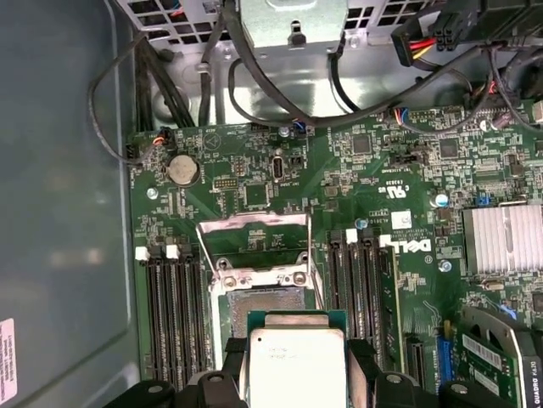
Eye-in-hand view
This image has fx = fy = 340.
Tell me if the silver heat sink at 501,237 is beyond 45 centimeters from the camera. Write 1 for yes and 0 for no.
0
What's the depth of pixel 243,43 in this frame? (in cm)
16.0 centimeters
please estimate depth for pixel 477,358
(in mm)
179 millimeters
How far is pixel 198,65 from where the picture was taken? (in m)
0.246 meters
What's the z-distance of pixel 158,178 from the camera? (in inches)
9.2 inches
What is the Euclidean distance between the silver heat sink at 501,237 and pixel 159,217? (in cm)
22.7 centimeters
